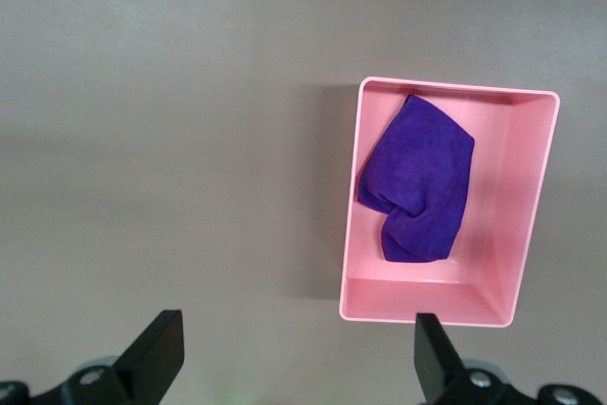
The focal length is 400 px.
Across and up/down, how far is the cloth at x=416, y=181 from where the TCP is pointing?
A: 13.8 centimetres left / 0.8 centimetres up
B: 13.8 centimetres right / 0.8 centimetres up
Answer: B
Robot, how far forward along the gripper's pointing direction is the cloth at x=416, y=181 from your fingertips?
A: 23.8 centimetres
B: 40.1 centimetres
C: 67.4 centimetres
Answer: B
